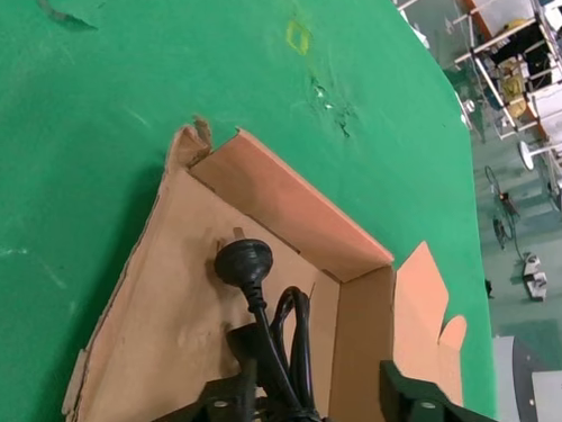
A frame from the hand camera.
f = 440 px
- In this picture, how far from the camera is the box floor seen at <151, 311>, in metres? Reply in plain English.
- From the lens, the box floor seen at <151, 311> is about 0.246 metres away.
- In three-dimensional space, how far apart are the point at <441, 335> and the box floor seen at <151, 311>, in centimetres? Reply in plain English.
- The Euclidean distance from the point at <441, 335> to the box floor seen at <151, 311> measures 35.3 centimetres.
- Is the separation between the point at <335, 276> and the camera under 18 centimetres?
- nope
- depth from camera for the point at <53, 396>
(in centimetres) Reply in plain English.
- The camera sees the point at <53, 396> at a depth of 19.9 centimetres.
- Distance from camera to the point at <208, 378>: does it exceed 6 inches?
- yep
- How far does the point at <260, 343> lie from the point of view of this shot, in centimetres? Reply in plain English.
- The z-distance from the camera to the point at <260, 343> is 25.4 centimetres.
